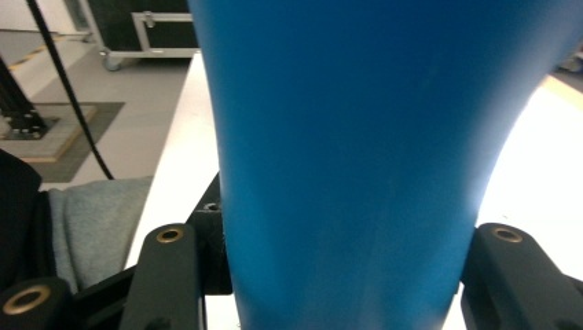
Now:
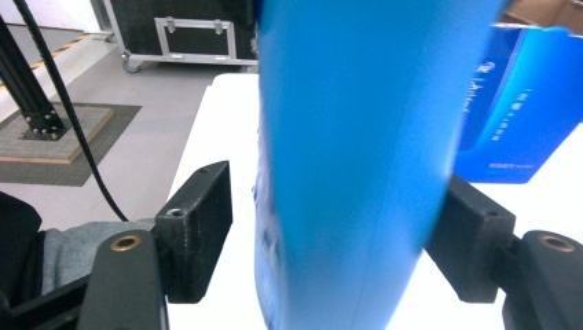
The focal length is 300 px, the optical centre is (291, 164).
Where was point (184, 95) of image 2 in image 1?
[168, 90]
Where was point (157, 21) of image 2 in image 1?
[135, 16]
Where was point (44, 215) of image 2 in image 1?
hidden
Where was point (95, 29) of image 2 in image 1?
[70, 30]
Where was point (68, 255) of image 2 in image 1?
[73, 205]
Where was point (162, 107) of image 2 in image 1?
[146, 103]
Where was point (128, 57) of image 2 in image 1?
[107, 54]
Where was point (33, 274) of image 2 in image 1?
[43, 221]
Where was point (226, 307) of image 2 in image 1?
hidden
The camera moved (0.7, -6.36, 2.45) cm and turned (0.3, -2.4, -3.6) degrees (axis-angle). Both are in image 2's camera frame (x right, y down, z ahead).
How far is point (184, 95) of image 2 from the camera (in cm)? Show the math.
In image 1: (168, 90)
Lens distortion: small
Without the rotation = (168, 90) rotated by (-0.3, 2.4, 3.6) degrees = (187, 86)
Disparity in y = 86 - 95 = -9 px, too small to triangulate
Estimated depth: about 172.9 cm
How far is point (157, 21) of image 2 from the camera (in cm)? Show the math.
In image 1: (135, 16)
Lens distortion: small
Without the rotation = (135, 16) rotated by (-0.3, 2.4, 3.6) degrees = (160, 12)
Disparity in y = 12 - 21 = -9 px, too small to triangulate
Estimated depth: about 166.9 cm
